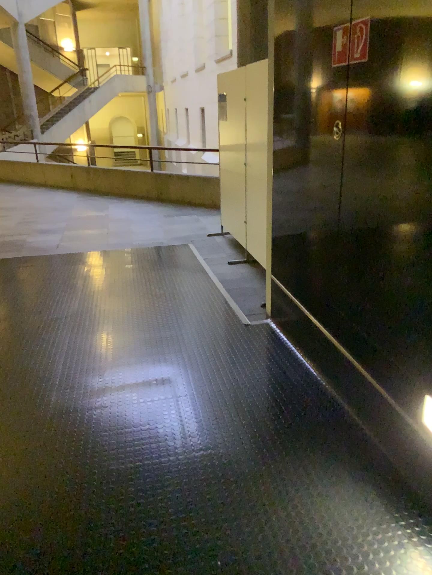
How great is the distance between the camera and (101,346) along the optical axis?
3.01 meters

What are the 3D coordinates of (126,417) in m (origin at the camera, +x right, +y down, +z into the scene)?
(-0.42, 0.64, 2.23)

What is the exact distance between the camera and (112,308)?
364 centimetres

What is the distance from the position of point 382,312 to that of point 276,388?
790 millimetres

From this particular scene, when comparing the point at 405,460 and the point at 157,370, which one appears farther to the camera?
the point at 157,370

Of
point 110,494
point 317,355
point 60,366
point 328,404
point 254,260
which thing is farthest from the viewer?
point 254,260

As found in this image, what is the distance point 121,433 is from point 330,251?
1.26 metres

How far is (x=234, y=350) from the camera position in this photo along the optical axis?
2891 mm

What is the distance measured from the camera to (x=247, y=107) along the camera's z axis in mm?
4285

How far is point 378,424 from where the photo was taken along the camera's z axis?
191cm

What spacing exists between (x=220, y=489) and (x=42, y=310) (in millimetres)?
2390

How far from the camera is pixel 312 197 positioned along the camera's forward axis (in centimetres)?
232

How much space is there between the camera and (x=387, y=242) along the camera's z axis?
1.76 meters

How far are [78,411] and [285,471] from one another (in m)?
1.05

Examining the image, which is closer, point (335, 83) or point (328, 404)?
point (335, 83)

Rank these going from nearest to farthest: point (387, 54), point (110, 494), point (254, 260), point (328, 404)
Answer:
point (387, 54) → point (110, 494) → point (328, 404) → point (254, 260)

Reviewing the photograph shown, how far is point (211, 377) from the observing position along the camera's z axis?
2572 mm

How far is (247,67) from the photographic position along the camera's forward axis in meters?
4.26

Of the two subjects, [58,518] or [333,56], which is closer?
[58,518]

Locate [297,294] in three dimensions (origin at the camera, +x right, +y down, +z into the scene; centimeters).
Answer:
(48, 8, 281)

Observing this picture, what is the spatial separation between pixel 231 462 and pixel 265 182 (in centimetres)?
303

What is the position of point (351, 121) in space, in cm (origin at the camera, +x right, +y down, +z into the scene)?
(54, -64, 191)

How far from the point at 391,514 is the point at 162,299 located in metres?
2.55
